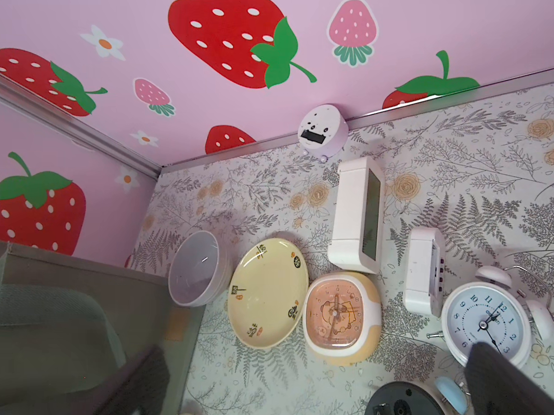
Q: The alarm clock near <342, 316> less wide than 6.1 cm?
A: Nope
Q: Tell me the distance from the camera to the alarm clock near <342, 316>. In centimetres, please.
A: 38.8 cm
